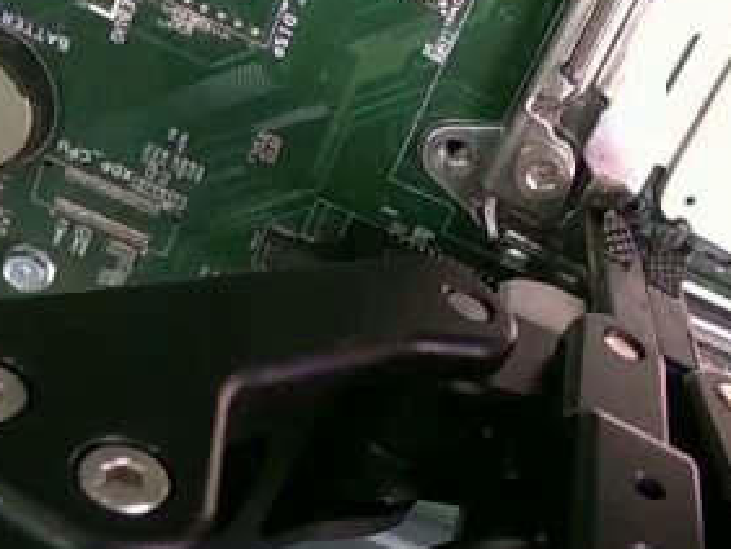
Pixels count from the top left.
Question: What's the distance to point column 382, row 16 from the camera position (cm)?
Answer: 14.9 centimeters

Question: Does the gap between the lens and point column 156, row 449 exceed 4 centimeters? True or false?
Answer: true

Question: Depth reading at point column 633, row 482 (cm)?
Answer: 9.0 centimeters

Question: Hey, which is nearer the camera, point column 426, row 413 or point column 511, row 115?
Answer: point column 426, row 413

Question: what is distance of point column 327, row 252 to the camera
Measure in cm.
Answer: 16.4 centimeters

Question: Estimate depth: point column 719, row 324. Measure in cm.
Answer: 15.6 centimeters

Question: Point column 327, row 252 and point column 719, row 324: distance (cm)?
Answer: 6.3 centimeters

